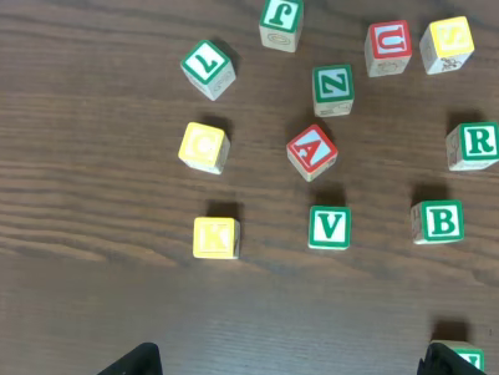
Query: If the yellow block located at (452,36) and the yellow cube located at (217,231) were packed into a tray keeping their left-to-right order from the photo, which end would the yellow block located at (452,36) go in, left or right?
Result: right
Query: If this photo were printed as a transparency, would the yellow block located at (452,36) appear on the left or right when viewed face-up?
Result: right
